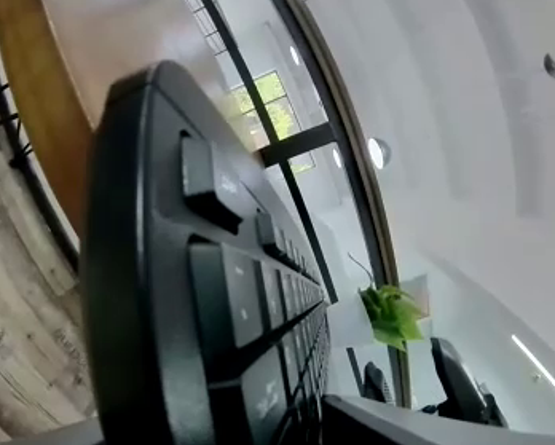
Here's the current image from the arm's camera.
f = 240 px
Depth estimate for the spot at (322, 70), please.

662 millimetres

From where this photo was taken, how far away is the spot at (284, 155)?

726 millimetres

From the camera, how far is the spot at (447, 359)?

149 millimetres

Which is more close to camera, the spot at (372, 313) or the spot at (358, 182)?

the spot at (372, 313)

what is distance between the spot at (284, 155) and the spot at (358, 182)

230 millimetres

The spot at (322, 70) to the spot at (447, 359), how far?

742 millimetres

